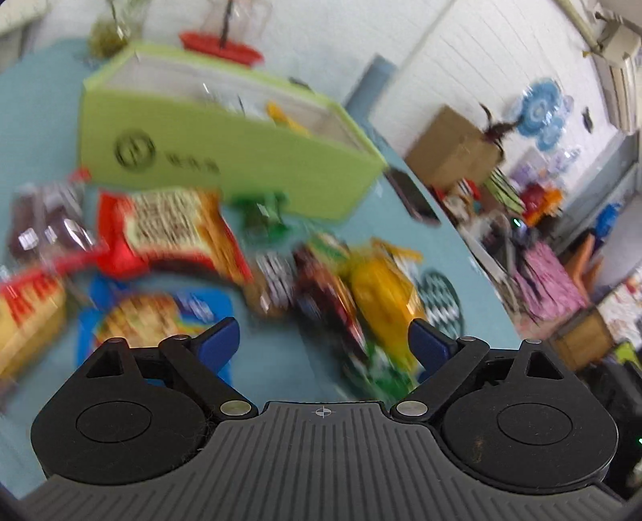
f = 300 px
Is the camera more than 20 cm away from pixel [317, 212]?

yes

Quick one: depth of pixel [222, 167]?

approx. 23.4 cm

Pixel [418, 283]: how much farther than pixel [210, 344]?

approx. 24.8 cm

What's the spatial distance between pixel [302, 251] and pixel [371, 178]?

approx. 12.0 cm

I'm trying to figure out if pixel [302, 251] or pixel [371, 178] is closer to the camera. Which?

pixel [302, 251]

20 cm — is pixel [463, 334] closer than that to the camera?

no

